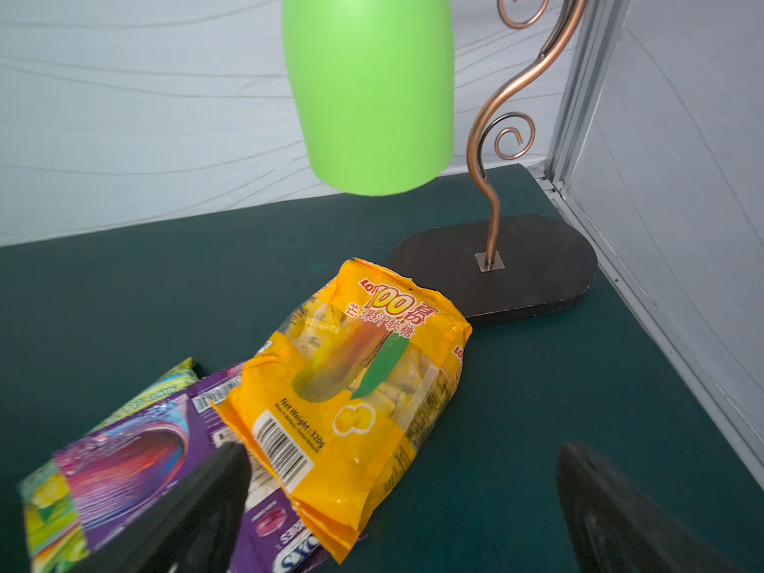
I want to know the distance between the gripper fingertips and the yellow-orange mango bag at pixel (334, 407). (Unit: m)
Approximately 0.145 m.
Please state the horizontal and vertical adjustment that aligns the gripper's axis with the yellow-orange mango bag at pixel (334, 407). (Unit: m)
Left 0.046 m, then down 0.089 m.
